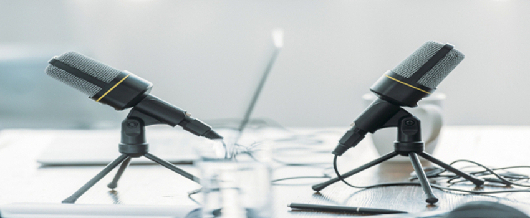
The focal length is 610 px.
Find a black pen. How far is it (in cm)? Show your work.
Position in the image: (343, 209)
Endpoints: (287, 205), (406, 212)
Apparent size = √((406 - 287)² + (212 - 205)²) = 119 px
True size ≈ 10.3 cm
Distance = focal length · true size / apparent size = 610 · 10.3 / 119 = 52.8 cm
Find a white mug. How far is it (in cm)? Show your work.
Position in the image: (425, 118)
Endpoints: (371, 140), (442, 113)
Apparent size = √((442 - 371)² + (140 - 113)²) = 76 px
True size ≈ 8.9 cm
Distance = focal length · true size / apparent size = 610 · 8.9 / 76 = 71.4 cm
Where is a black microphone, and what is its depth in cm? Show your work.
Position in the image: (121, 91)
Endpoints: (51, 59), (222, 136)
Apparent size = √((222 - 51)² + (136 - 59)²) = 188 px
True size ≈ 17.6 cm
Distance = focal length · true size / apparent size = 610 · 17.6 / 188 = 57.1 cm
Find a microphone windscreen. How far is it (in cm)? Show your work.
Position in the image: (84, 68)
Endpoints: (47, 66), (115, 77)
Apparent size = √((115 - 47)² + (77 - 66)²) = 69 px
True size ≈ 6.5 cm
Distance = focal length · true size / apparent size = 610 · 6.5 / 69 = 57.5 cm
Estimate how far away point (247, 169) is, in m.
0.440
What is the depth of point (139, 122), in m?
0.592
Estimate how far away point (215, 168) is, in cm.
44.4
